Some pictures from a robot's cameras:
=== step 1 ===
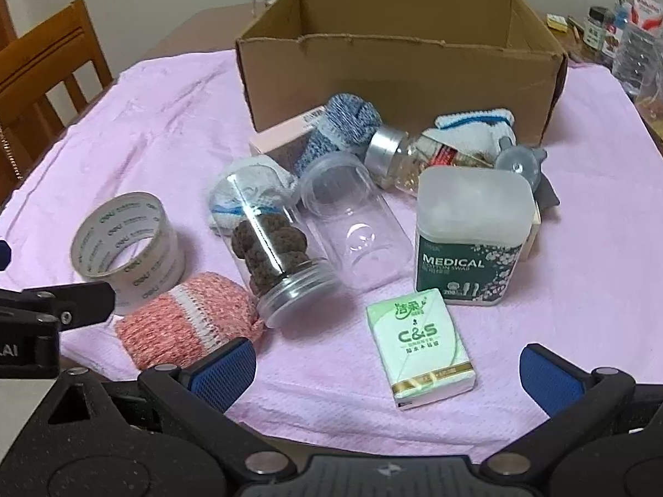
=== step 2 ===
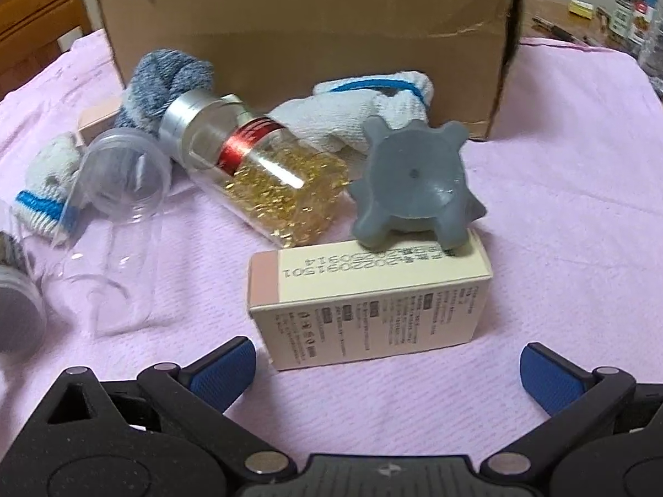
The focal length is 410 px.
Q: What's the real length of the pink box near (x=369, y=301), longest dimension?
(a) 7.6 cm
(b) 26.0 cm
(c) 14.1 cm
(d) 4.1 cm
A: a
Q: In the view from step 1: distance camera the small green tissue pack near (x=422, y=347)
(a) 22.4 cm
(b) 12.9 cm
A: a
